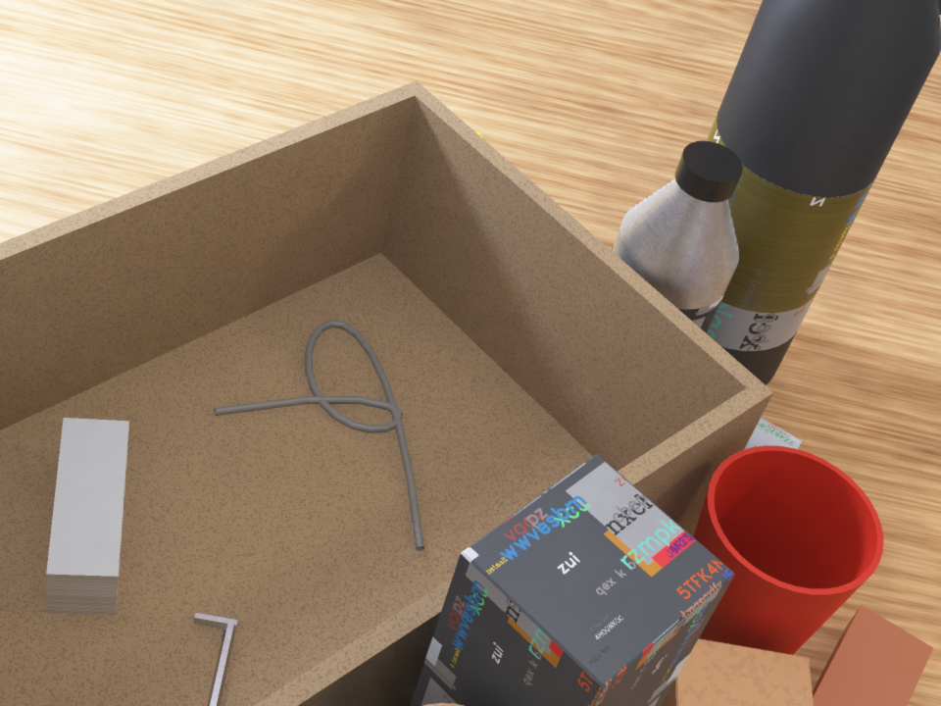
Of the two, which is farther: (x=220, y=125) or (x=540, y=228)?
(x=220, y=125)

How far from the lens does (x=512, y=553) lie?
521mm

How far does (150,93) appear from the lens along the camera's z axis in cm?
95.6

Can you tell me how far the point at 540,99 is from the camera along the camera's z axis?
1.032 metres

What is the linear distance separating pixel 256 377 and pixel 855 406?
34.8cm

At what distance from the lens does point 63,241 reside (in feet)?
2.284

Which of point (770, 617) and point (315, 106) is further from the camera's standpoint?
point (315, 106)

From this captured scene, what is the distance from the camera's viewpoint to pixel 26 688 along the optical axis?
0.668 m

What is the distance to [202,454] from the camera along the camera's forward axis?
0.772 metres

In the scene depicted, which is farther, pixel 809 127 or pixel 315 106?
pixel 315 106

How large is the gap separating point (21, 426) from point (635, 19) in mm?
571

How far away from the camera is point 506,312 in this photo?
829mm

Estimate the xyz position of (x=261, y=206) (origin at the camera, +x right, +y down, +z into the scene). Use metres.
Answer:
(-0.107, -0.075, 0.783)

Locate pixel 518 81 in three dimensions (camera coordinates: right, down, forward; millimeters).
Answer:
(32, -184, 1040)

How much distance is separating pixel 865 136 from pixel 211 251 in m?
0.329

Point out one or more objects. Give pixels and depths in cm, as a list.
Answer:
- cup [788,542]: 74.2 cm

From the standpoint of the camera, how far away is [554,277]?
0.786 meters

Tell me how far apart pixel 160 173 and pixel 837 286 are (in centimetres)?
42.3
